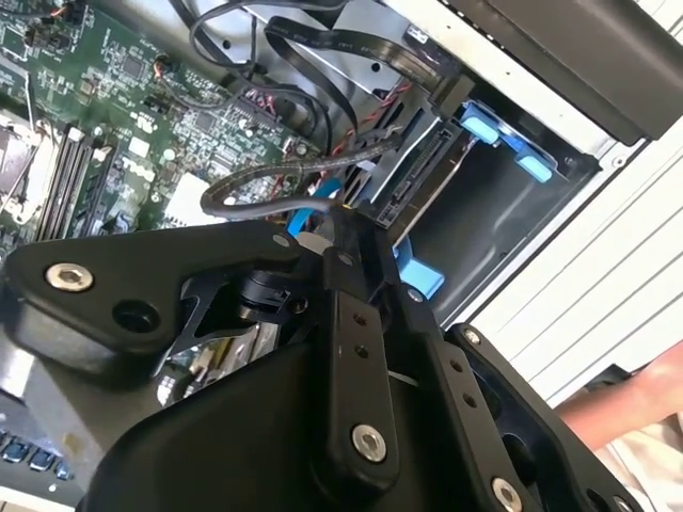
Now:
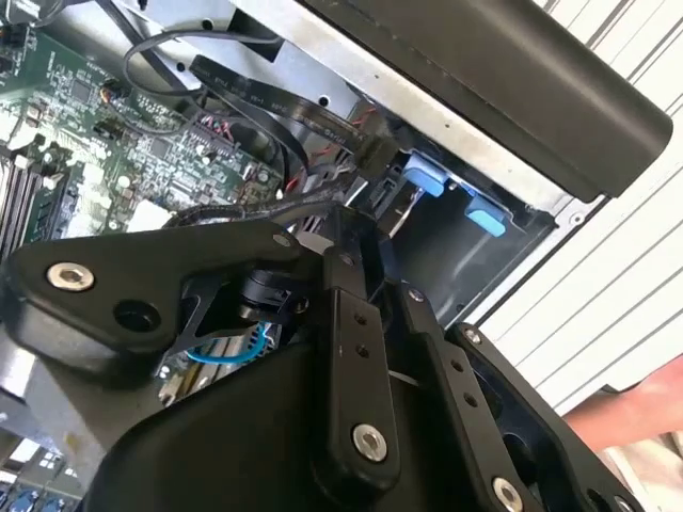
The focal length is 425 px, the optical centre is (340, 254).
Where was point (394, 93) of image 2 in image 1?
[463, 42]
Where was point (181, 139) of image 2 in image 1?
[225, 113]
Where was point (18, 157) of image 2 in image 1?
[72, 130]
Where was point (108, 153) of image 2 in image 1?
[154, 127]
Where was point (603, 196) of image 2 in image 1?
[644, 140]
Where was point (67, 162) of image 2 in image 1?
[117, 135]
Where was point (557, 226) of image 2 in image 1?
[601, 169]
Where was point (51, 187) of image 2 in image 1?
[101, 159]
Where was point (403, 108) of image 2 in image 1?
[471, 57]
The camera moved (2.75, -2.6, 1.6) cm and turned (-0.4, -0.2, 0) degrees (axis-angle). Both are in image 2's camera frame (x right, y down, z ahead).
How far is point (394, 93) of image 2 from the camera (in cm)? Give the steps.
Match in image 1: (463, 42)
Lens distortion: small
With the camera's turn undone = (463, 42) rotated by (0.4, 0.2, 0) degrees = (465, 38)
Parallax in x = 465 - 394 = 71 px
Pixels from centre = 465 - 340 = 125 px
Depth = (focal length * move right - pixels from centre * move ahead) / parallax = (425 * 2.75 - 125 * 1.6) / 71 = (1168.75 - 200) / 71 = 968.75 / 71 = 13.6 cm
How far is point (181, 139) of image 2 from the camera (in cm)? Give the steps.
Match in image 1: (225, 113)
Lens distortion: small
With the camera's turn undone = (225, 113) rotated by (0.4, 0.2, 0) degrees = (226, 110)
Parallax in x = 226 - 181 = 45 px
Pixels from centre = 226 - 340 = -114 px
Depth = (focal length * move right - pixels from centre * move ahead) / parallax = (425 * 2.75 - (-114) * 1.6) / 45 = (1168.75 - (-182.4)) / 45 = 1351.15 / 45 = 30.0 cm
